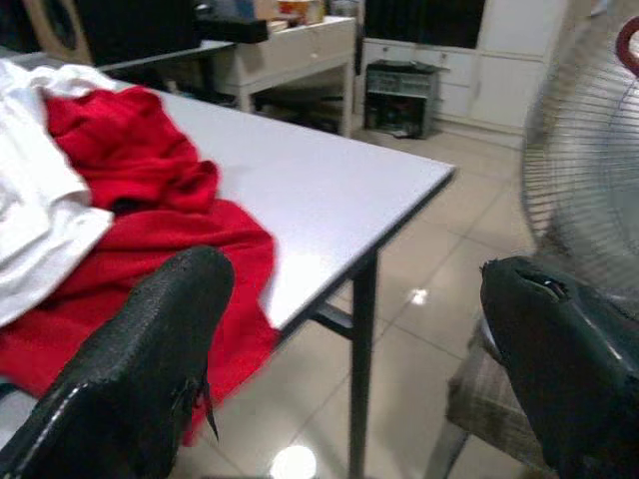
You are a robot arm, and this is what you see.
camera depth of the point at (104, 170):
30.1 centimetres
camera depth of the point at (604, 79):
42.0 centimetres
camera depth of the point at (520, 443):
53.9 centimetres
